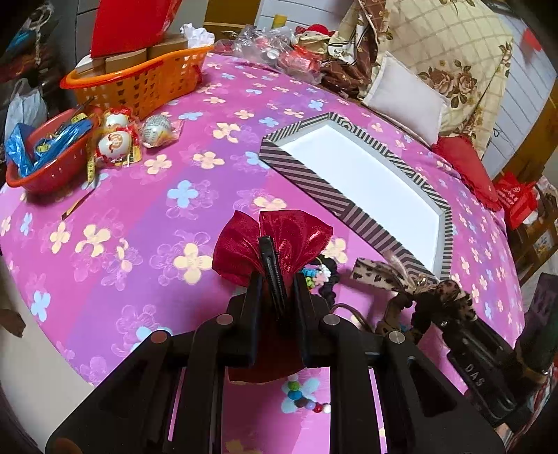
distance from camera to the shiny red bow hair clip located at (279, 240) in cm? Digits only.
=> 12.5
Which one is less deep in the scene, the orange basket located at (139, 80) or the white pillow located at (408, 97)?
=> orange basket
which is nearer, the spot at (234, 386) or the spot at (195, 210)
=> spot at (234, 386)
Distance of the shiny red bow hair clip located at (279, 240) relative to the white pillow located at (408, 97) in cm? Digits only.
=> 101.1
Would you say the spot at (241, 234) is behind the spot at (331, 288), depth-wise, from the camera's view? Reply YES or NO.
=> NO.
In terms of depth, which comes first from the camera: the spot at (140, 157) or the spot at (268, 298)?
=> spot at (268, 298)
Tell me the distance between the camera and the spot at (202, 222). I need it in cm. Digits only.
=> 22.3
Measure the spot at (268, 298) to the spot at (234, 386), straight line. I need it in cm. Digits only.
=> 10.6
